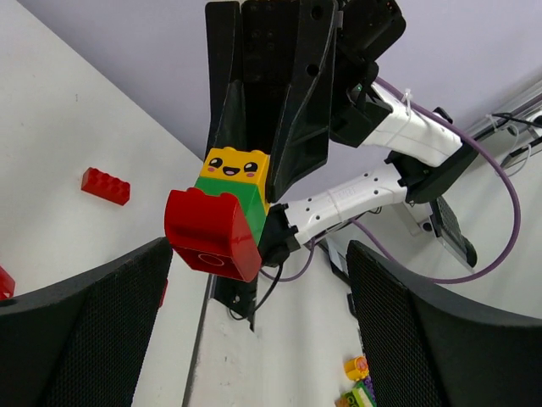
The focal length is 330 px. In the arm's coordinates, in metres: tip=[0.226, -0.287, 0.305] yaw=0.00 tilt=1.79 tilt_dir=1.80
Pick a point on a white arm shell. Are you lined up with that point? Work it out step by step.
White arm shell: pixel (406, 134)
Where the gripper would land if lowered straight down: (248, 251)
Gap right in the image ≈ 0.159 m
Gap up in the image ≈ 0.285 m
Image right, in the arm's axes = (cos(yaw), sin(yaw)) = (cos(0.00), sin(0.00)) = (1.000, 0.000)
Image up, in the arm's axes = (-sin(yaw), cos(yaw)) = (0.000, 1.000)
Move = gap right × image right + gap up × image up = 0.159 × (1.000, 0.000) + 0.285 × (0.000, 1.000) = (0.159, 0.285) m
Target = tip + move = (0.226, -0.287) + (0.159, 0.285) = (0.385, -0.002) m
Length of the move = √(0.159² + 0.285²) = 0.326 m
Lined up (within 0.02 m)? 0.326 ≥ 0.02, so no
